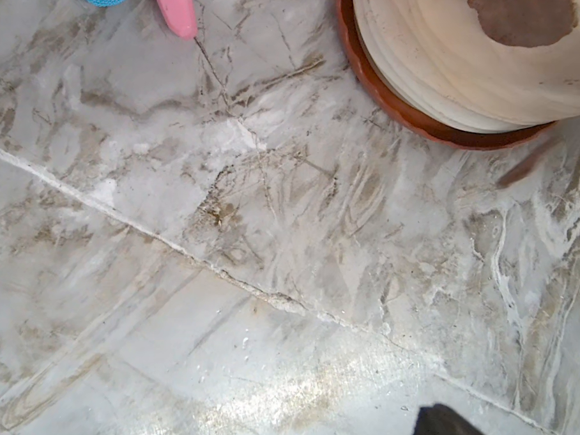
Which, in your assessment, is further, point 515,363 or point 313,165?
point 515,363

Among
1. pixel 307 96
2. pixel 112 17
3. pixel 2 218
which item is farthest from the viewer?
pixel 307 96

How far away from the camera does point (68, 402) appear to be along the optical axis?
10.53 inches

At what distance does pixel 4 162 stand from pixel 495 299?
14.68 inches

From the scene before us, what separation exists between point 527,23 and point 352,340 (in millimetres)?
214

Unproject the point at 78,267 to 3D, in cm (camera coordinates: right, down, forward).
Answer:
(-14.2, 3.2, 27.0)

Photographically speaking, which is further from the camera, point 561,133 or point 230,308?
point 561,133

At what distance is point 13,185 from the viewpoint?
256 mm

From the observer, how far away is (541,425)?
0.383 meters

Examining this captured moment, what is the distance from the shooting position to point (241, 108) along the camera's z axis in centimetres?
30.8

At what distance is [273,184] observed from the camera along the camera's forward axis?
316 mm

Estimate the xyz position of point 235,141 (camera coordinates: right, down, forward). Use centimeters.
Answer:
(-4.1, -5.1, 30.7)

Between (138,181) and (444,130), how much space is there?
0.223m

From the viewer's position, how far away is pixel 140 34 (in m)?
0.285

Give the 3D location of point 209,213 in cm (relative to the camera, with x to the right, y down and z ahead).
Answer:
(-5.9, -0.2, 30.0)

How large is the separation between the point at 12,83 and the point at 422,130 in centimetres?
28.9

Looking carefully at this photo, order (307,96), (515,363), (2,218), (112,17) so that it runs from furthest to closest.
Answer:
(515,363)
(307,96)
(112,17)
(2,218)

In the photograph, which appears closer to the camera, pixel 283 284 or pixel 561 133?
pixel 283 284

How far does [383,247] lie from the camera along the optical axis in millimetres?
343

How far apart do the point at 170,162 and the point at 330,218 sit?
4.87 inches

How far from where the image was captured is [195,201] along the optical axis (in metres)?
0.297

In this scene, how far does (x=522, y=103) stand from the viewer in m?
0.266

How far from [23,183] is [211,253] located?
135 millimetres
